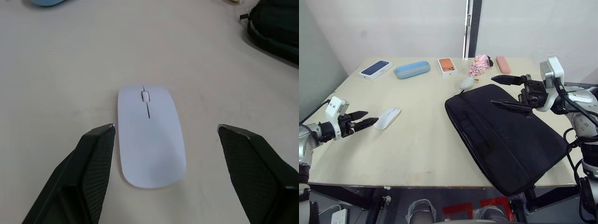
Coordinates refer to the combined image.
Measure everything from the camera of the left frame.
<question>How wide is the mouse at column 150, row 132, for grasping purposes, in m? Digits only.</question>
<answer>0.057</answer>
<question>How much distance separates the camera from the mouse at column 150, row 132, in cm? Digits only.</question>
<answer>16.0</answer>
